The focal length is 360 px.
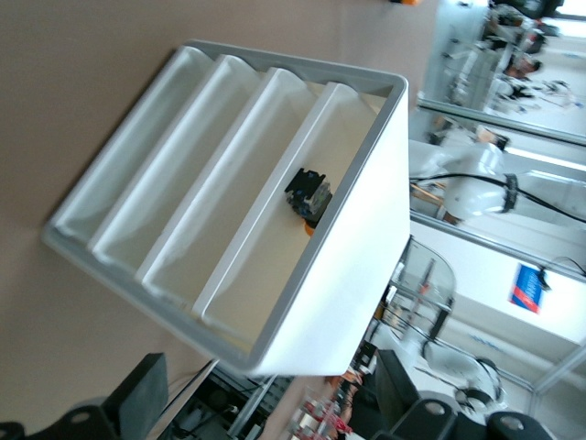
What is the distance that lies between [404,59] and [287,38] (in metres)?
0.71

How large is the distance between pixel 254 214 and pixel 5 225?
247mm

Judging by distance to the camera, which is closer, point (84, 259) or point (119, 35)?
point (84, 259)

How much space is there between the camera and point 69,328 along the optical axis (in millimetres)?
439

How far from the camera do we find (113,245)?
1.145 ft

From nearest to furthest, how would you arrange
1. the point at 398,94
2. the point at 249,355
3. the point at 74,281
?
1. the point at 249,355
2. the point at 398,94
3. the point at 74,281

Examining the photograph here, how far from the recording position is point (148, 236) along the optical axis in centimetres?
38.0

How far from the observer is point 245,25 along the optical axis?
0.51 m

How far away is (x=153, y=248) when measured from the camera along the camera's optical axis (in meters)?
0.32

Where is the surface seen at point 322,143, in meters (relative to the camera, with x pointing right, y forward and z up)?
(0.027, 0.351, 0.080)

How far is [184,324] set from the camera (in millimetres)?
285

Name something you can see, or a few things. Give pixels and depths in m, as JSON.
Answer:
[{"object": "button", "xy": [309, 197], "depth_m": 0.331}]

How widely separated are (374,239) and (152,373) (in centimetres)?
31.1

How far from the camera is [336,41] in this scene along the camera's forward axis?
2.473ft

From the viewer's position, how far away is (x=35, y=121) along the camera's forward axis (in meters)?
0.33

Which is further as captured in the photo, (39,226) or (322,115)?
(39,226)

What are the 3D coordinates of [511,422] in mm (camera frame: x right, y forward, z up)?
(58, 95, -53)

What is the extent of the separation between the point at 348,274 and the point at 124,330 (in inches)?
14.19
